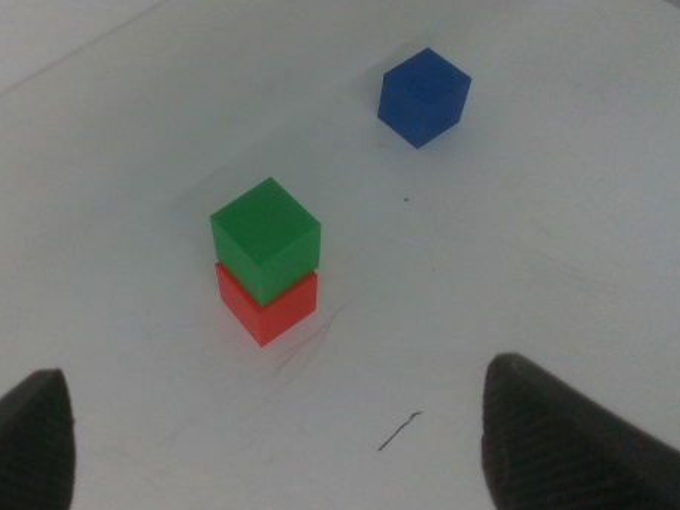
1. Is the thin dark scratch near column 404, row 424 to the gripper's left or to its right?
Right!
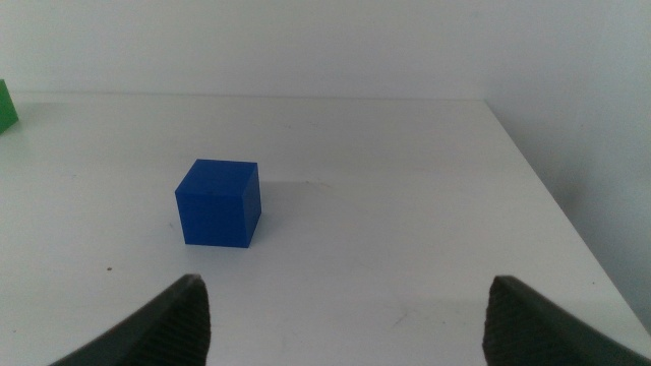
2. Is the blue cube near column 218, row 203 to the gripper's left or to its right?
Left!
